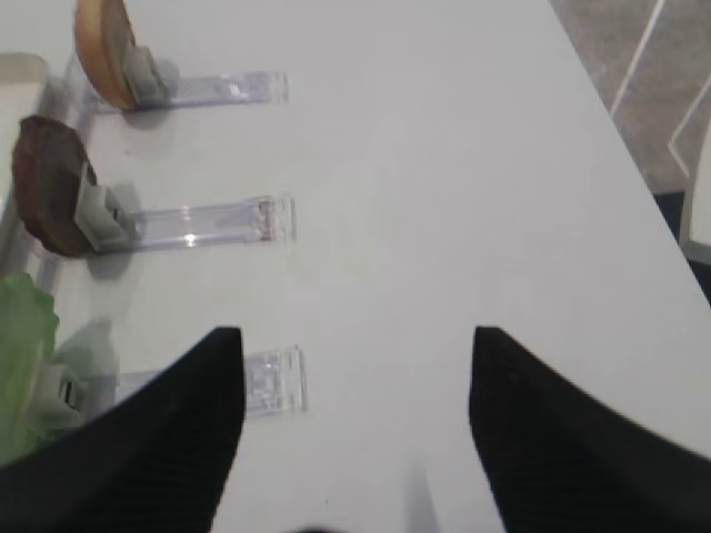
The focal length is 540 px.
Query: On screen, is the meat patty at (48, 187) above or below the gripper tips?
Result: above
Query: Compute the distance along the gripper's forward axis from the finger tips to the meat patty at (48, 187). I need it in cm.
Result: 20.1 cm
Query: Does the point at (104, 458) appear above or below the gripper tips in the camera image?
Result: below
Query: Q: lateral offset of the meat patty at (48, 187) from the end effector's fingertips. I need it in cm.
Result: left: 17.6 cm
